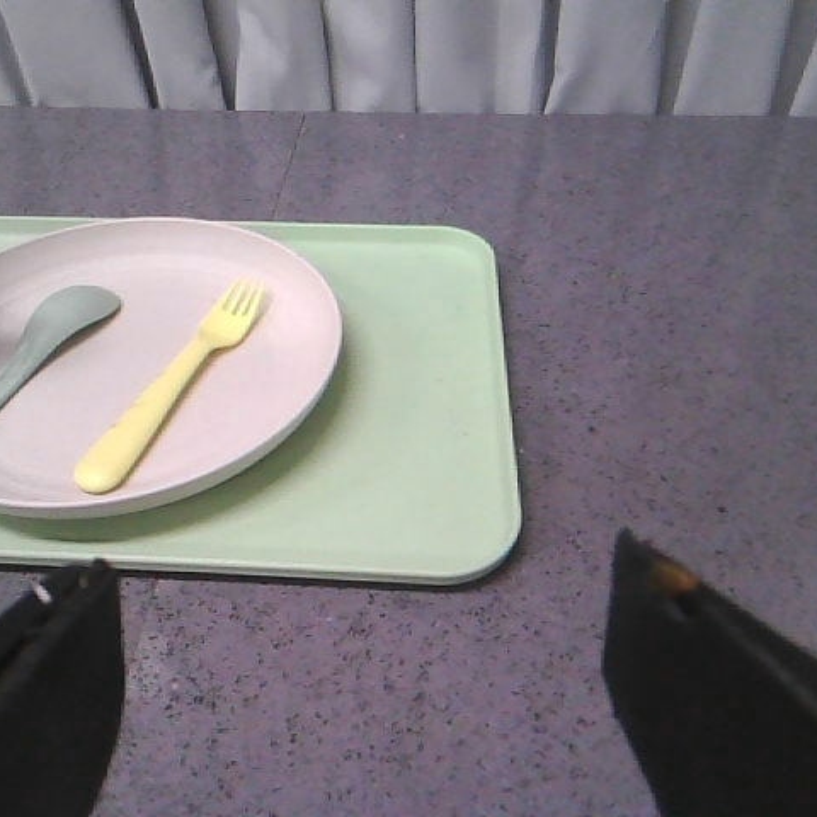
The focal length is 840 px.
1. Tell me whether the spoon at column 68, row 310 is left or right of the end effector.
left
2. is the fork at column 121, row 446 on the gripper's right side
(yes/no)
no
3. Is the tray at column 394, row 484 beyond where the jaws end up after a 45 cm advance along their pointing direction? (yes/no)
no
4. What's the forward offset of the plate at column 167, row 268 from the fingertips along the tool axis?
39.0 cm
5. Along the tool's pointing axis, how far past the tip is the fork?
25.3 cm
6. How far should the end effector advance along its axis to be level with the spoon?
34.0 cm
7. Check whether the tray lies right of the TCP. (yes/no)
yes
